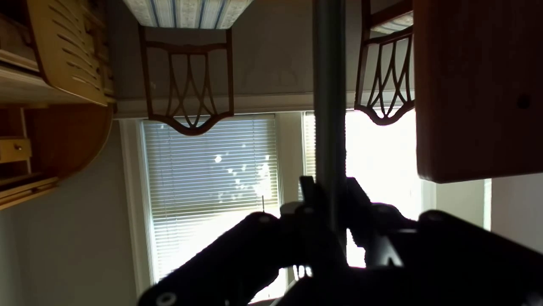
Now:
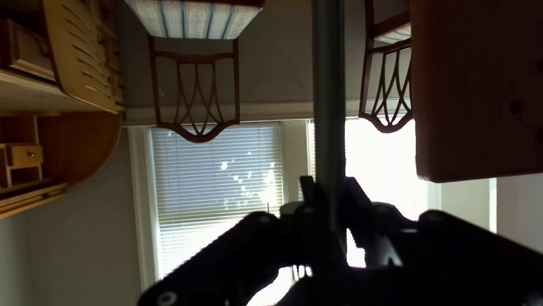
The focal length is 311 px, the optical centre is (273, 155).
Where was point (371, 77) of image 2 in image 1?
[367, 69]
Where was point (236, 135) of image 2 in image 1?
[230, 128]
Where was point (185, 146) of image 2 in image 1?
[178, 139]
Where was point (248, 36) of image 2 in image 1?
[242, 27]
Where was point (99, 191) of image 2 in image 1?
[90, 185]
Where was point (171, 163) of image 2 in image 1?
[164, 156]
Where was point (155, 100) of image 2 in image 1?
[146, 92]
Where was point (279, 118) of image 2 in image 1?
[274, 110]
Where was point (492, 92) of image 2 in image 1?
[500, 86]
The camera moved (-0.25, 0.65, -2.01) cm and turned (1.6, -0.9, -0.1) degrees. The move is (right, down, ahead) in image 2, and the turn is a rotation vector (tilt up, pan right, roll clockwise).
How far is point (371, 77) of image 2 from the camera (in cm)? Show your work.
Match in image 1: (367, 69)
Lens distortion: small
With the camera's turn undone = (367, 69) rotated by (-1.6, 0.9, 0.1) degrees = (372, 78)
Disparity in x = 372 - 371 = 1 px, too small to triangulate
Depth by eye ≈ 160.6 cm
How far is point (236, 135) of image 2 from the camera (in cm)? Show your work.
Match in image 1: (230, 128)
Lens distortion: small
With the camera's turn undone = (230, 128) rotated by (-1.6, 0.9, 0.1) degrees = (235, 137)
Disparity in y = 137 - 135 = 2 px, too small to triangulate
Depth by eye ≈ 164.9 cm
